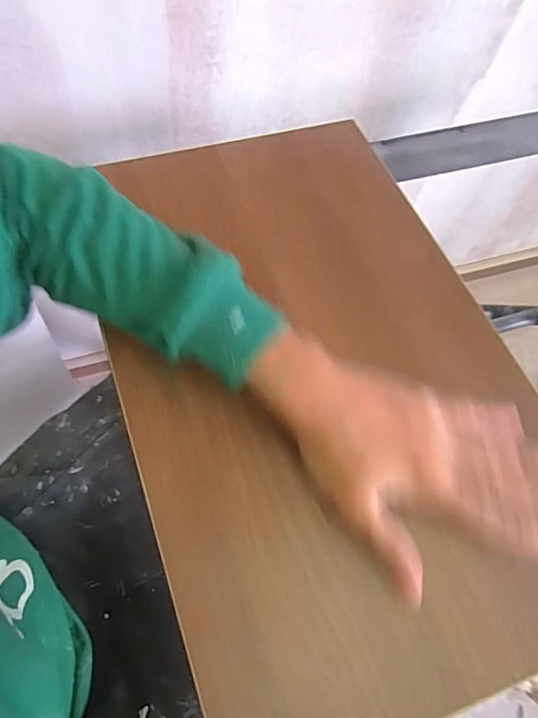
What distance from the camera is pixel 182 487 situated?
1.005 feet

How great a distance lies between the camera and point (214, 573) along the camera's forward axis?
283mm

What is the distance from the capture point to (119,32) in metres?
0.50

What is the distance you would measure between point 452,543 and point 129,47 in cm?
56.3

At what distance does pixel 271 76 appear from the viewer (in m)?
0.61

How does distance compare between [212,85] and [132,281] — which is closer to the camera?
[132,281]

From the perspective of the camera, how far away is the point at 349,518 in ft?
0.98

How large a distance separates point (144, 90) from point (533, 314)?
642mm

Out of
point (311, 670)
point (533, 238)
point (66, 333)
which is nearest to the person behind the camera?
point (311, 670)

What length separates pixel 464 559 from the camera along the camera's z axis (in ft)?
0.98

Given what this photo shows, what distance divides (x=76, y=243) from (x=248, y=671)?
0.28 metres

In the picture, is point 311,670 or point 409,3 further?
point 409,3

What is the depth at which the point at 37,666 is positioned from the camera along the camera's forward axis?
360mm

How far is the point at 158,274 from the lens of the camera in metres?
0.30

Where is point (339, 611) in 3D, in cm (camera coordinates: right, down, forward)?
(4.1, 15.6, 27.5)

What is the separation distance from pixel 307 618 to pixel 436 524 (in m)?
0.10

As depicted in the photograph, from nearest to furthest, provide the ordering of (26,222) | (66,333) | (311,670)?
(311,670) → (26,222) → (66,333)

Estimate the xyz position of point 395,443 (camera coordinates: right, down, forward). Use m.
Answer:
(0.079, 0.058, 0.304)

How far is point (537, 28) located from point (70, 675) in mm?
984

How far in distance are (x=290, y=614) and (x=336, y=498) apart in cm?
7.6

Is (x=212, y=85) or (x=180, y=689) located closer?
(x=180, y=689)

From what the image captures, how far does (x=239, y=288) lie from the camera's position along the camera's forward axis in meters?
0.31

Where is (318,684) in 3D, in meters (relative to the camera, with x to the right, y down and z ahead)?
(0.027, 0.188, 0.254)
